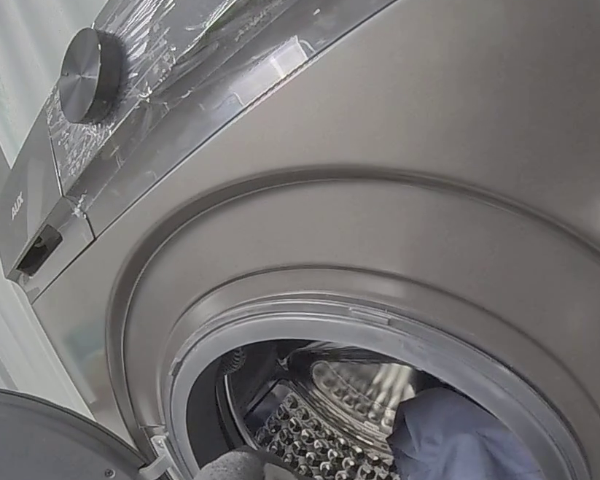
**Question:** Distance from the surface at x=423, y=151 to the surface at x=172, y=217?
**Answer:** 14.3 centimeters.

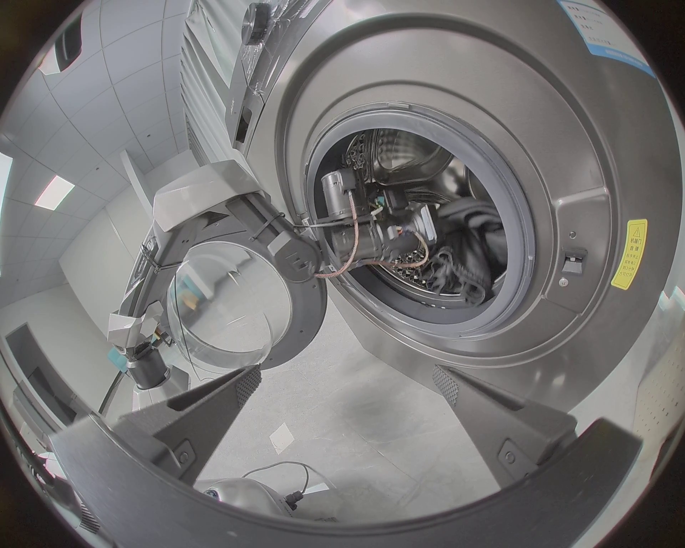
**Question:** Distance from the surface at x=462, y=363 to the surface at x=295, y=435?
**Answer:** 58.3 centimeters.

